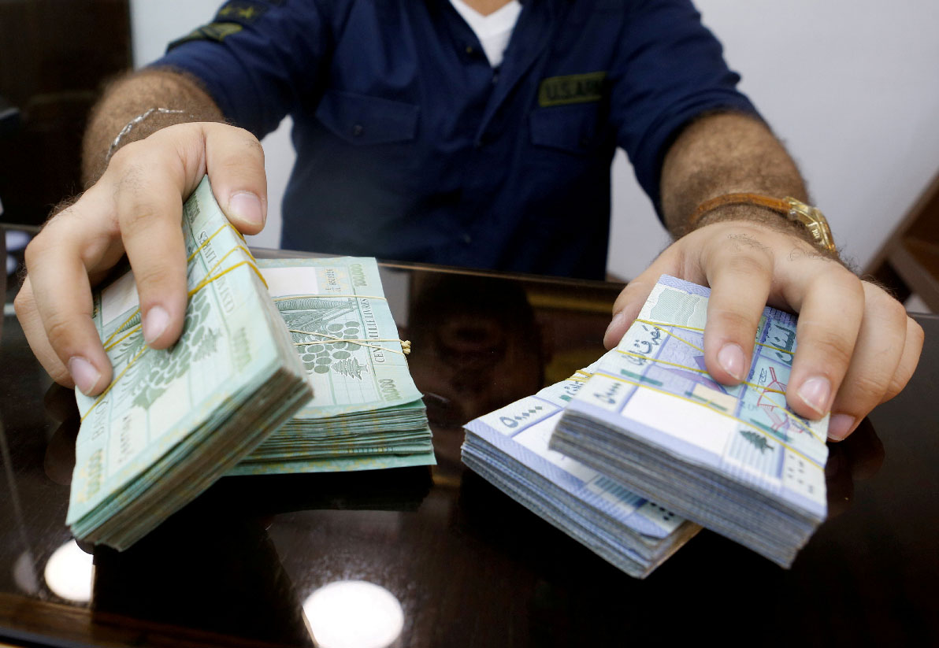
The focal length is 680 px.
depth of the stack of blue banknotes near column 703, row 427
I'd estimate 19.0 centimetres.
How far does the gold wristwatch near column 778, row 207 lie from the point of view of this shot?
Roughly 34.5 centimetres from the viewpoint.
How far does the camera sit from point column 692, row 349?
22.9 centimetres or so.
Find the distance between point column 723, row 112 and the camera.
The depth is 47.5 centimetres.
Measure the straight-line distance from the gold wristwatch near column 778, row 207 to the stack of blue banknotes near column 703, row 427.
It comes to 20.1 centimetres.
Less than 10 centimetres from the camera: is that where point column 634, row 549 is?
no
